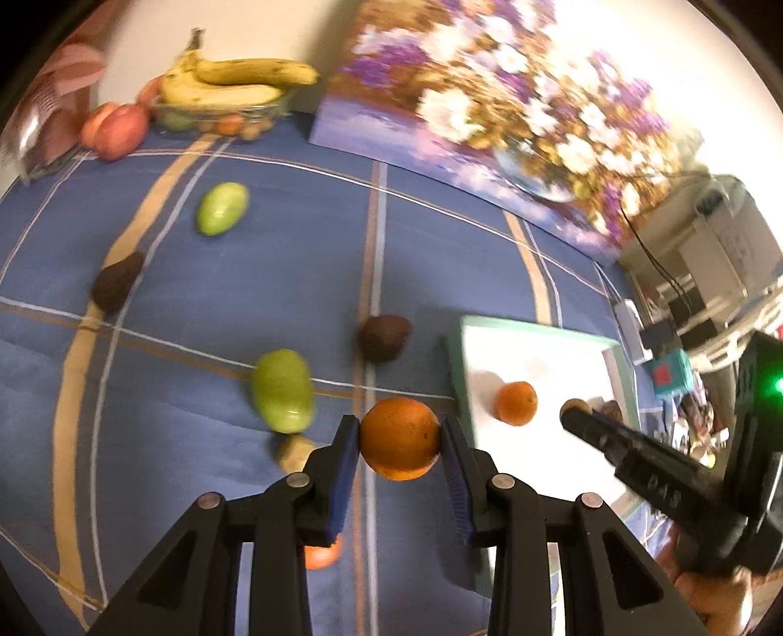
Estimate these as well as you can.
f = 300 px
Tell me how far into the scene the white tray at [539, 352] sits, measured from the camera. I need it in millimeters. 295 mm
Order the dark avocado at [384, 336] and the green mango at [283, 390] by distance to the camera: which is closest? the green mango
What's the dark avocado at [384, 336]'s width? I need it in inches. 1.5 in
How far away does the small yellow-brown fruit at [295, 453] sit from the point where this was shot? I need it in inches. 6.2 in
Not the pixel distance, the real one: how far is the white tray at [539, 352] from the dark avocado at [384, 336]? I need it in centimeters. 18.5 cm
